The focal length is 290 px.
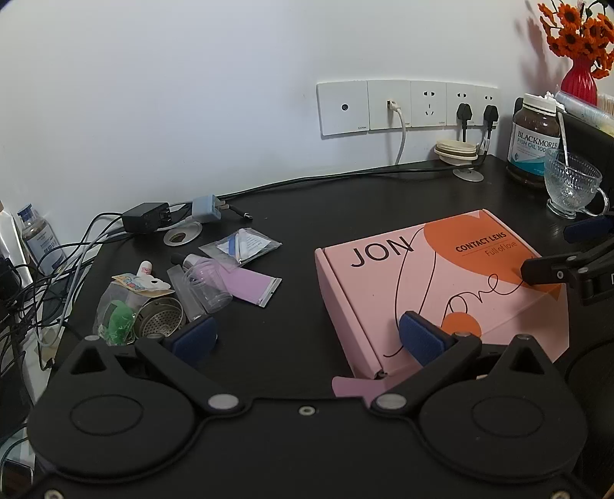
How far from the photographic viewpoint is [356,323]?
162mm

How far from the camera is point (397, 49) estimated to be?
1.268ft

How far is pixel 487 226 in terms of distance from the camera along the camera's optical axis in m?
0.219

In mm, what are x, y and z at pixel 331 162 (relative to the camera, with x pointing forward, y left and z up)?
(480, -42, 152)

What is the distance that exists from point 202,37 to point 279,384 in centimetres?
45.1

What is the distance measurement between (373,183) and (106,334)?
0.410 meters

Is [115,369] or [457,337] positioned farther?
[457,337]

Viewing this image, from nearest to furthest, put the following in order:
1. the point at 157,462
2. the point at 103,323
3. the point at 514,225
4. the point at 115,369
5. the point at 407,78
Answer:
the point at 157,462, the point at 115,369, the point at 103,323, the point at 514,225, the point at 407,78

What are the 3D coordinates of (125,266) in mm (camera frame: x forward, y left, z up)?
(327, 242, -21)

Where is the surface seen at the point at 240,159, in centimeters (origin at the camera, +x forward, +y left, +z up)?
(44.1, 10.8, 14.8)

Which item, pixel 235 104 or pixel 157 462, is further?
pixel 235 104

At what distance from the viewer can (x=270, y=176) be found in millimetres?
469

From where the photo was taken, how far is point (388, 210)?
1.211 feet

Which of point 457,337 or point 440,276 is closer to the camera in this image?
point 457,337

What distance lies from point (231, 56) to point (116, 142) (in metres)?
0.228

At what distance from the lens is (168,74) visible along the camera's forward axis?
0.336m

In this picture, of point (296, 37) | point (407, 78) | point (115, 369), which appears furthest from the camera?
point (407, 78)

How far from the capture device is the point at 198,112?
38.3 cm

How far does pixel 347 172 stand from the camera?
477 mm

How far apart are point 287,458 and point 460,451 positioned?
0.034 m

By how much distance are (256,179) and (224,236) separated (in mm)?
150

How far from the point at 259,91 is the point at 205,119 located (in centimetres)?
9.3

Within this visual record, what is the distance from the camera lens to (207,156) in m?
0.425
